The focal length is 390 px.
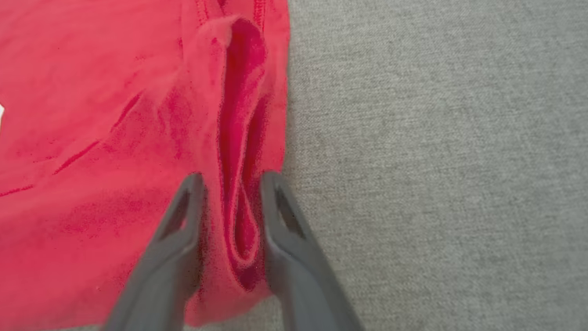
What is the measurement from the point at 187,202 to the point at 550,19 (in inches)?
6.49

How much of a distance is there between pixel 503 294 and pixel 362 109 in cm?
7.8

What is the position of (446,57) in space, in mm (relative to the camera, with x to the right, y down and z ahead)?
(61, -43, 162)

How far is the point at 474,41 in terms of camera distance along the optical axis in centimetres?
16.5

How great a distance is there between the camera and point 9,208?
133mm

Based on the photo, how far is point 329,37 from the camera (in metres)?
0.175

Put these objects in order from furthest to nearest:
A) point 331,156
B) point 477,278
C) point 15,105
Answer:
point 15,105
point 331,156
point 477,278

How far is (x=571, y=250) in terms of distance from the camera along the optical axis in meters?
0.121

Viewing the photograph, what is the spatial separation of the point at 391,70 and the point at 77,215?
13.4cm

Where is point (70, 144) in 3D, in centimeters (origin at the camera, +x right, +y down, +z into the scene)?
(-9.5, -0.9, 15.3)

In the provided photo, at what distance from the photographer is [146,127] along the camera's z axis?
0.463 feet

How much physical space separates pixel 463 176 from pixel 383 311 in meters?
0.053

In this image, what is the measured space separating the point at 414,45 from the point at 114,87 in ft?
0.434

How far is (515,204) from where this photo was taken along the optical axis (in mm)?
129

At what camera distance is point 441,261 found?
0.404ft

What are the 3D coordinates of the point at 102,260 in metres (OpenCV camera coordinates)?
(-0.067, 0.033, 0.127)

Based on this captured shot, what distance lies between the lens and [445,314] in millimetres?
116

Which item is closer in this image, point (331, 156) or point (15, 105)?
point (331, 156)

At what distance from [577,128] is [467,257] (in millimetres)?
62

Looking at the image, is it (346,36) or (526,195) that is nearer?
(526,195)

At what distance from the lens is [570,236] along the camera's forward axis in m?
0.123

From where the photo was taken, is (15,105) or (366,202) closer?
(366,202)

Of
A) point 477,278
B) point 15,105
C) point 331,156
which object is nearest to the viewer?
point 477,278
